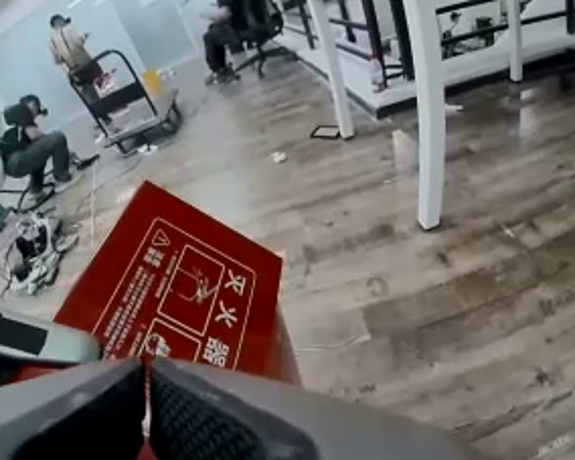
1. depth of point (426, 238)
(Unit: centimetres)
106.0 cm
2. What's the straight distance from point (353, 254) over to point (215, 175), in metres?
0.908 m
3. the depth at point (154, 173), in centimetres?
186.9 cm
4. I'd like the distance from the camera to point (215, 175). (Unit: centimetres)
164.8 cm
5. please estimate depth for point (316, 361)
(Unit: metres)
0.829 m
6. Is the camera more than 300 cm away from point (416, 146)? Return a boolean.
False
